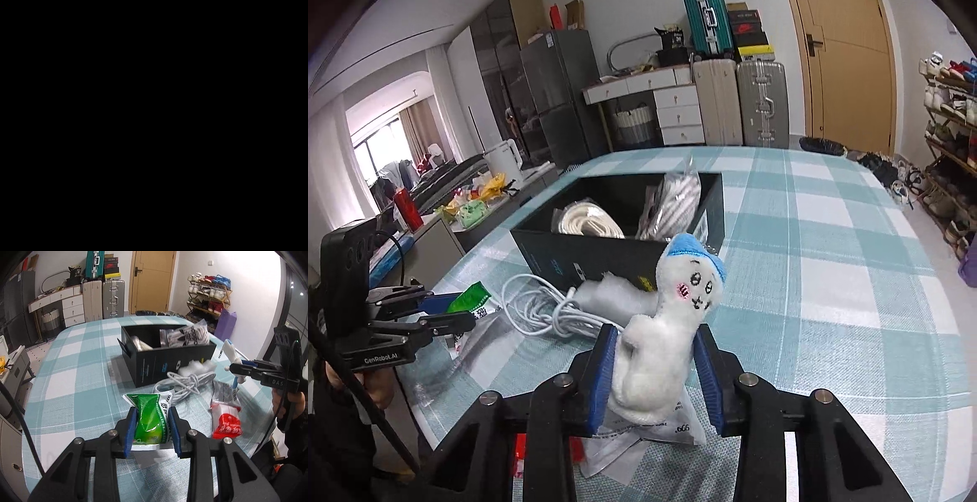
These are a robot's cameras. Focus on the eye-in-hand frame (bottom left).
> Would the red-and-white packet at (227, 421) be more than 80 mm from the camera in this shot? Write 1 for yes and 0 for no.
1
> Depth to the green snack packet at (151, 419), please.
109 mm.
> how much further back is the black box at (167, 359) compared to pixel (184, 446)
120 mm.
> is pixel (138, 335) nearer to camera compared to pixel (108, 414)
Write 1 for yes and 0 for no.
0
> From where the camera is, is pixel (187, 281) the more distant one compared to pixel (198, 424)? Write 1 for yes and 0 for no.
1
